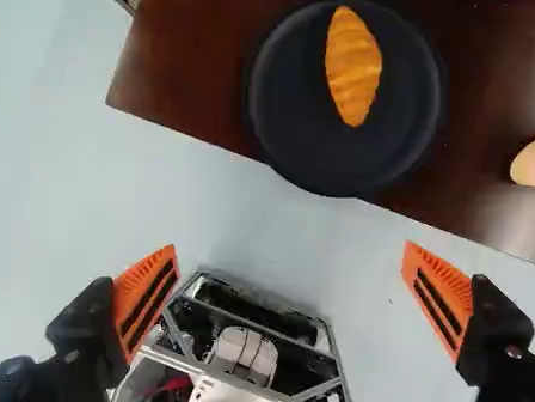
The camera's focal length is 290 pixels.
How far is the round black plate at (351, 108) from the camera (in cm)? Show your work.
Actual size ≈ 24.4 cm
Endpoints: (296, 11), (392, 181)
Apparent size = √((392 − 296)² + (181 − 11)²) = 195 px
Distance = focal length × actual size / apparent size = 290 × 24.4 / 195 = 36.3 cm
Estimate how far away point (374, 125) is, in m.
0.367
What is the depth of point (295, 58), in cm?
36.4
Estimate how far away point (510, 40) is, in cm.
36.7
